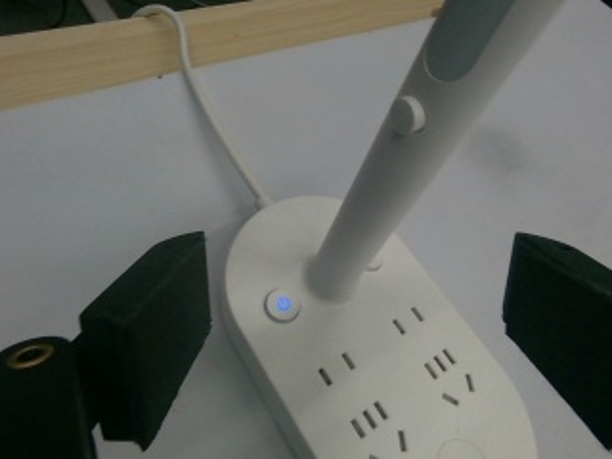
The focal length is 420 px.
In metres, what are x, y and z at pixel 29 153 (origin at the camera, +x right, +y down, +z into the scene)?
(-0.154, -0.042, 0.236)

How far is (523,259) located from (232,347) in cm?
15.2

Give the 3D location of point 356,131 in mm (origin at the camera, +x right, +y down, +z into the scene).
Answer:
(37, -72, 305)

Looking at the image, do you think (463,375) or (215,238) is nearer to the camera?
(463,375)

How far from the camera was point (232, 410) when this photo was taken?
0.628 feet

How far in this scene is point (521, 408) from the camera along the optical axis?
0.618ft

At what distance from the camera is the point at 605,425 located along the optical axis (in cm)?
7.1

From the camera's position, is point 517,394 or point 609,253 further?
point 609,253

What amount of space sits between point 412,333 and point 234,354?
0.284 ft

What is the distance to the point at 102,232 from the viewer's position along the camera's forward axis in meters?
0.22

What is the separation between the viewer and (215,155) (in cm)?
26.3

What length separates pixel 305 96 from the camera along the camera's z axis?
1.021 feet

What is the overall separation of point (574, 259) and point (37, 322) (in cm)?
21.2

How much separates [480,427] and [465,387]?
17 millimetres

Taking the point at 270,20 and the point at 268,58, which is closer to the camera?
the point at 268,58

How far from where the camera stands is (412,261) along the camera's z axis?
216mm

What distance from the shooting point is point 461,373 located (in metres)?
0.19

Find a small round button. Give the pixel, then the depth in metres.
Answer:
(284, 308), 0.185 metres
